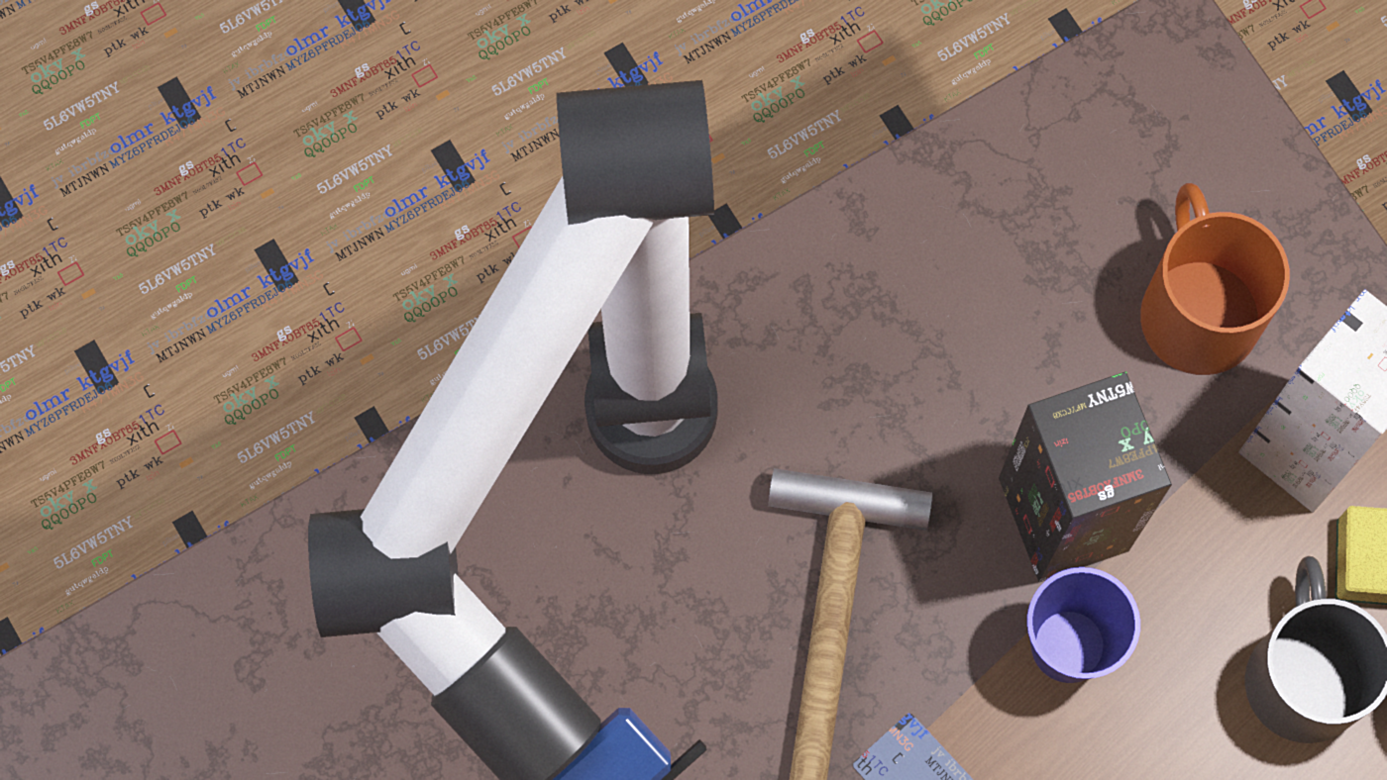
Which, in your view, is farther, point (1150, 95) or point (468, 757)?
point (1150, 95)

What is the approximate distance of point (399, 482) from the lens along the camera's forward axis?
5.194ft

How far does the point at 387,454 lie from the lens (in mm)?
2041

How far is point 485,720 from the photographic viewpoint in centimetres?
160.3

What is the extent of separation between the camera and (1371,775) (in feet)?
6.488

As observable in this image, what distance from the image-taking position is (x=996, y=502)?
2.030 m

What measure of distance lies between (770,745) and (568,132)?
0.634 meters

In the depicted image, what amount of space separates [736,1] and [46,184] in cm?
70.1

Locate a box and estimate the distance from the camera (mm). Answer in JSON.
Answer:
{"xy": [1083, 476], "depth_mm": 1833}

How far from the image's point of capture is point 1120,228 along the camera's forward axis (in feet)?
6.835

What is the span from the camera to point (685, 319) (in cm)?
178.5

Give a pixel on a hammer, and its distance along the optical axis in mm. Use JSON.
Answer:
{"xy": [836, 591], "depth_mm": 1987}

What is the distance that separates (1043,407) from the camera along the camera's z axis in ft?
6.054

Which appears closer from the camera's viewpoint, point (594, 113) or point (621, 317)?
point (594, 113)

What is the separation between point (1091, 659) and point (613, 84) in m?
1.074

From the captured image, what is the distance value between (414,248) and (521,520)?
0.859 m

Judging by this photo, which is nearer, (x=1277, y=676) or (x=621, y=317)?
(x=621, y=317)

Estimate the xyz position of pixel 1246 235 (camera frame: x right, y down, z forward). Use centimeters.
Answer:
(37.7, -10.6, 199.6)

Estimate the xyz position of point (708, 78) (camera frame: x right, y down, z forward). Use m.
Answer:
(0.015, -0.307, 2.889)
